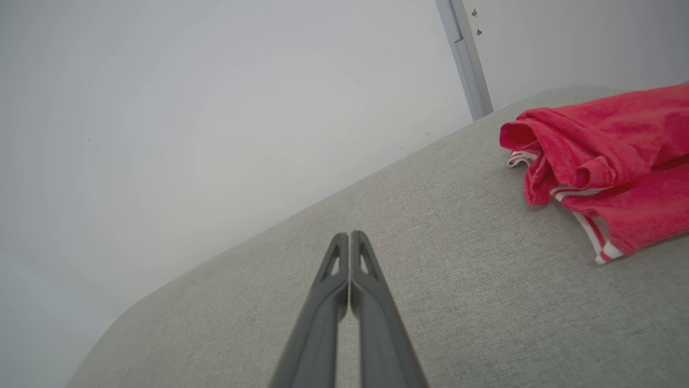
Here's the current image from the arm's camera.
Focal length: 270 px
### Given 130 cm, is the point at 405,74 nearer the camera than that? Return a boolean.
true

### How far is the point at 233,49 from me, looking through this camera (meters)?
0.523 m

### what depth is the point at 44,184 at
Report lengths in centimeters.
61.7 cm

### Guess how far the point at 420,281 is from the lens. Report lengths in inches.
9.2 in

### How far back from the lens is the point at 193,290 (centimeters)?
45.7 cm

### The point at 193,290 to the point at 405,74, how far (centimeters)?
58.1 cm

